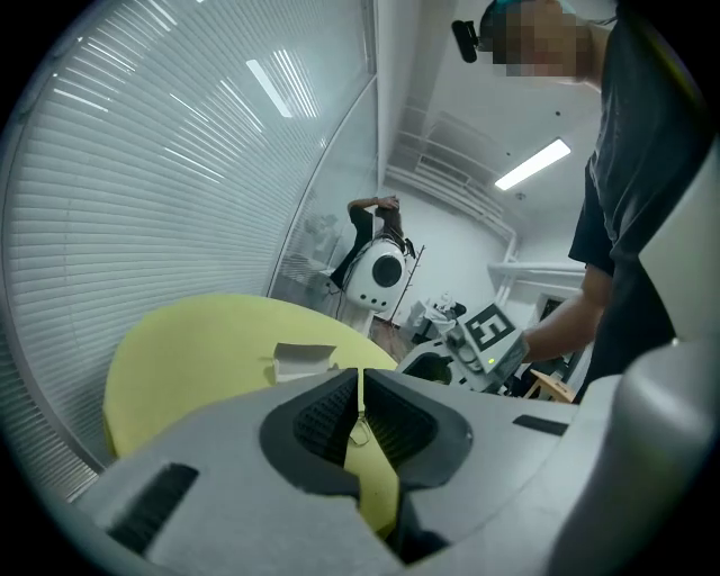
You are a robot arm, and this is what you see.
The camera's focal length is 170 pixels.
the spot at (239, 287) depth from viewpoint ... 0.73 metres
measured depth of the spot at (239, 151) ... 0.40 metres
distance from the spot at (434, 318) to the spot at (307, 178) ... 2.53 metres
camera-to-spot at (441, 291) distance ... 2.87 metres
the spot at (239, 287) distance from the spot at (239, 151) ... 0.60 metres
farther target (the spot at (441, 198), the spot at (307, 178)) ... the spot at (441, 198)
